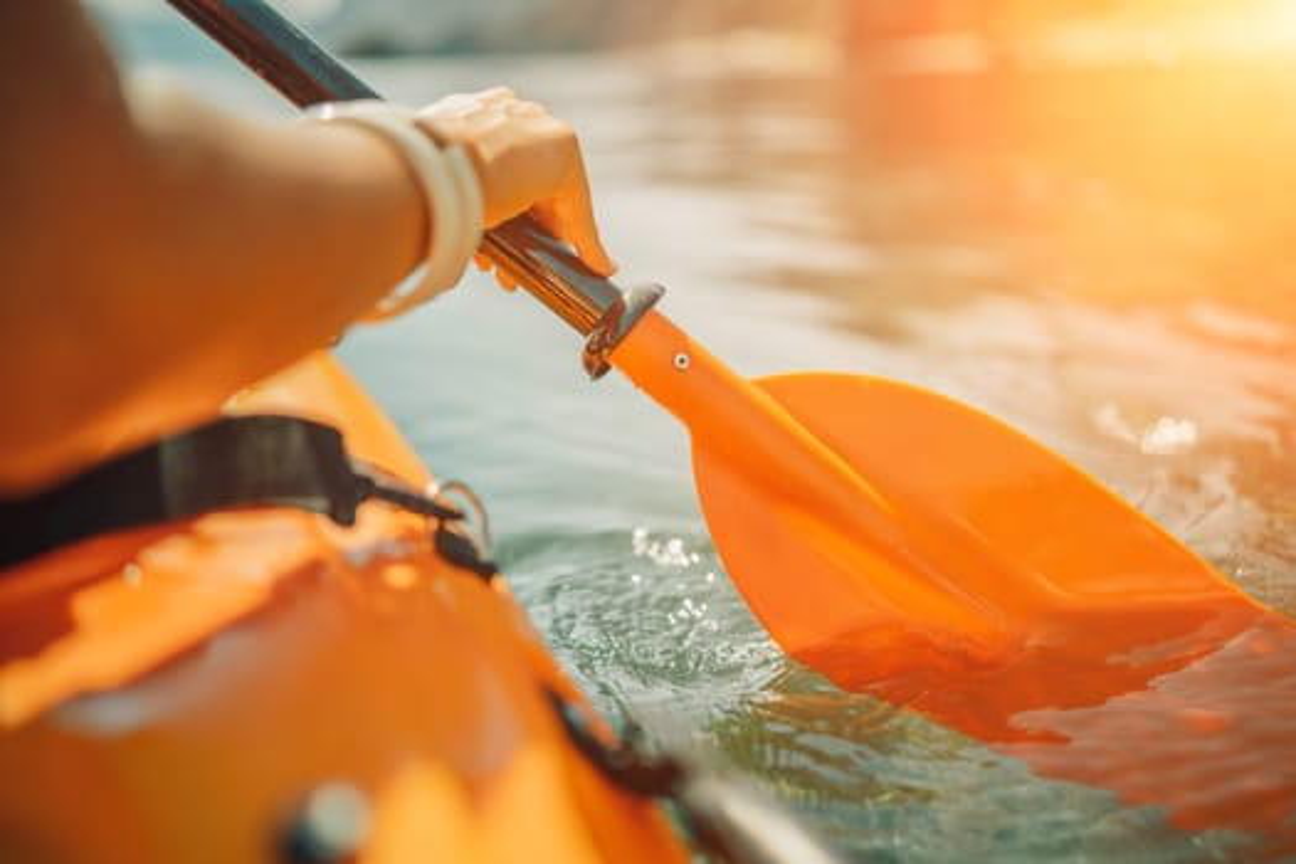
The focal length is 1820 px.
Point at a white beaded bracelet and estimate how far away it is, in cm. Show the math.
Position in the image: (438, 196)
Endpoints: (388, 102), (452, 285)
Size in pixels = sqrt((452 - 388)^2 + (285 - 102)^2) = 194 px
Physical size ≈ 6.3 cm
Depth = focal length * physical size / size in pixels = 1820 * 6.3 / 194 = 59.1 cm
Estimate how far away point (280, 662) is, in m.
0.56
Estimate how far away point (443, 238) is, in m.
0.59
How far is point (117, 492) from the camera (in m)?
0.62
